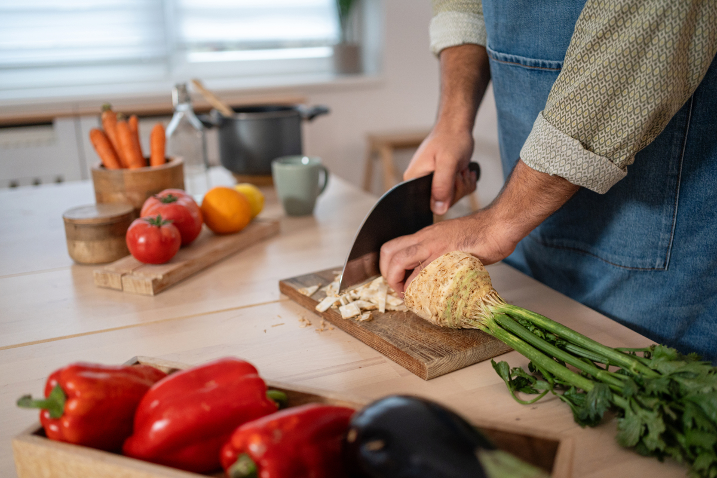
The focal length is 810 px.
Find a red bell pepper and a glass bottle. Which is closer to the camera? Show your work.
Red bell pepper: pixel (197, 414), depth ≈ 78.1 cm
Glass bottle: pixel (187, 142), depth ≈ 161.0 cm
Compare the depths: 78.1 < 161.0
Answer: red bell pepper
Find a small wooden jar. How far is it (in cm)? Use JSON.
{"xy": [136, 182], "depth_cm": 135.3}
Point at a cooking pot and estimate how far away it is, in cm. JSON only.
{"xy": [260, 135], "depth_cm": 167.1}
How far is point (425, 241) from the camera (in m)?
1.075
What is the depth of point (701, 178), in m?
1.095
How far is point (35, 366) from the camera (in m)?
0.997
